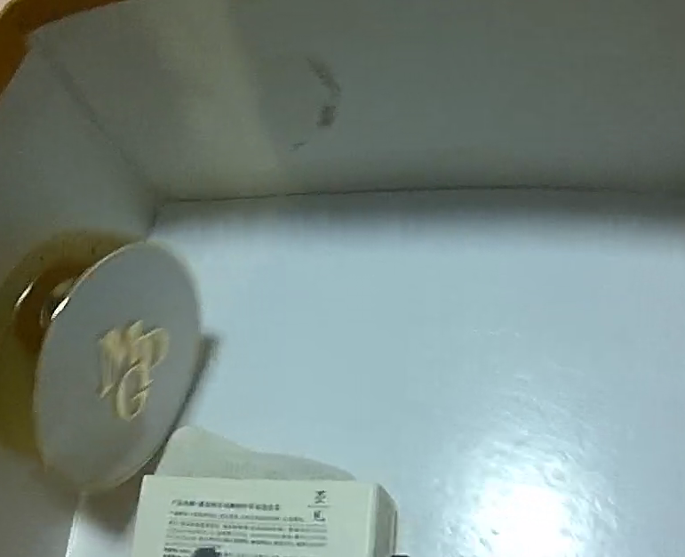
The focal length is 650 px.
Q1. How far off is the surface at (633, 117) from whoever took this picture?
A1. 193mm from the camera.

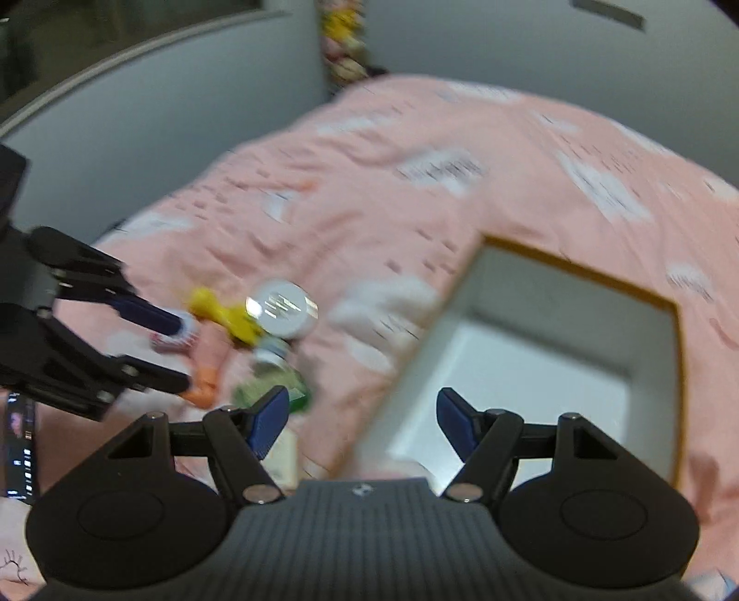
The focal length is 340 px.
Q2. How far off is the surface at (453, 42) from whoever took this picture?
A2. 1470mm from the camera.

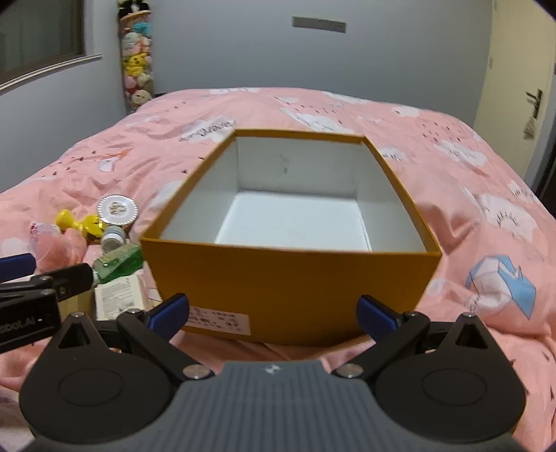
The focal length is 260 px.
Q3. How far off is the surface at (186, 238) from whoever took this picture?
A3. 251mm from the camera.

